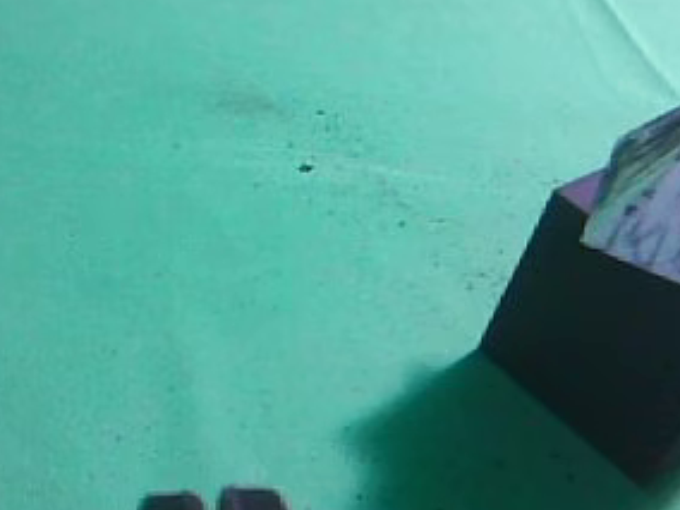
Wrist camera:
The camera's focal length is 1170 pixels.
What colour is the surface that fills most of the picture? The surface is a turquoise green.
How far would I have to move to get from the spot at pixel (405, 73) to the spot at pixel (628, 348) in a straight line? 19.5 centimetres
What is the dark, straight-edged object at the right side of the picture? A dark box-like block
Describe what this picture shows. A dark box-like block with a pale, purplish patterned item on top sits at the right of a speckled turquoise-green surface, casting a shadow, with two dark gripper tips peeking in at the bottom edge.
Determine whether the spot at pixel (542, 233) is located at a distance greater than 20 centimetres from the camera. Yes
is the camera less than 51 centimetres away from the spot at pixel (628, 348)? Yes
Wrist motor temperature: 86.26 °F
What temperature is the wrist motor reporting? The wrist motor is reporting 86.26 °F.
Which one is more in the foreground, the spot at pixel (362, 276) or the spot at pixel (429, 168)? The spot at pixel (362, 276)
